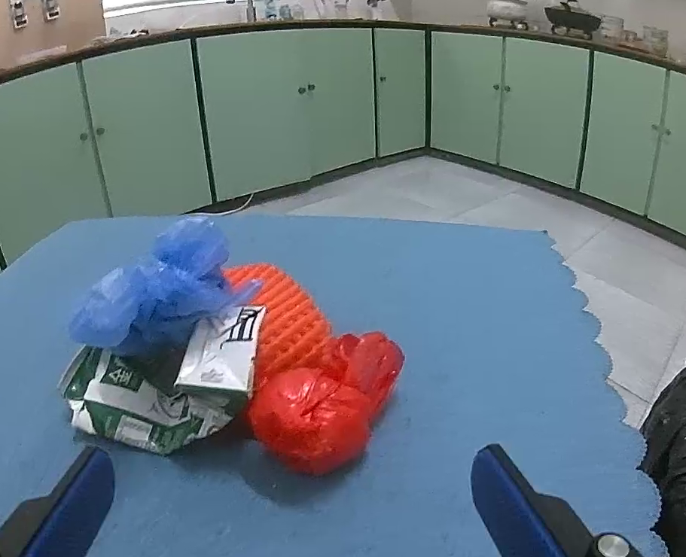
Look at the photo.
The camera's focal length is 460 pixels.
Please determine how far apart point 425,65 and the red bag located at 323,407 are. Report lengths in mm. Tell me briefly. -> Looks like 2450 mm.
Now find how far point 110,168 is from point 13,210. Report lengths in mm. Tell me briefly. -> Around 371 mm.
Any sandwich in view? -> no
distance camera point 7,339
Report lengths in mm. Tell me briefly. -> Roughly 303 mm from the viewpoint.
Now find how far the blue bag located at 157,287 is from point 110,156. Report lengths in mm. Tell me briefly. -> About 1471 mm, straight-line.
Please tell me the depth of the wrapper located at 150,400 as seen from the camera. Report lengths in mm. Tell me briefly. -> I'd say 236 mm.
